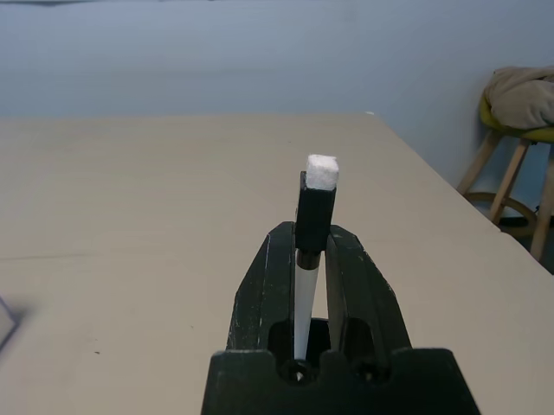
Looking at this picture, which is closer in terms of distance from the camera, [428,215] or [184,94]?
[428,215]

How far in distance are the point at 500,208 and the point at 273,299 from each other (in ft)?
5.616

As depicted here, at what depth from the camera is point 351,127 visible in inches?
34.78

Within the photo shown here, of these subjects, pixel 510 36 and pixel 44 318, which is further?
pixel 510 36

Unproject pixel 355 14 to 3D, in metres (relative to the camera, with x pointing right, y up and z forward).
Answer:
(0.295, 0.690, 1.224)

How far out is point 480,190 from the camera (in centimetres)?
167.8

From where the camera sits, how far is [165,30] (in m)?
1.213

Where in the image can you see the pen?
(305, 293)

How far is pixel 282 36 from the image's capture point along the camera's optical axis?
1.250 metres

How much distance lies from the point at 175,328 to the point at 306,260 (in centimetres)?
27.3

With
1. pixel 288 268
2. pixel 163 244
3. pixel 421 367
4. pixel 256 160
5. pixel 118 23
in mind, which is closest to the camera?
pixel 421 367

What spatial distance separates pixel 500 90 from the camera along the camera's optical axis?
4.056ft

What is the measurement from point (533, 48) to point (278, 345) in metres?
1.735

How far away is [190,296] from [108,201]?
27.1cm

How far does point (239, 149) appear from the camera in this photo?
2.467ft

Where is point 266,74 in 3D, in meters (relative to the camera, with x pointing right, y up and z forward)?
(-0.027, 0.506, 1.317)

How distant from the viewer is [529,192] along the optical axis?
171.1 centimetres

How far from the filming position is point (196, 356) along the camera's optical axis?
0.317 meters
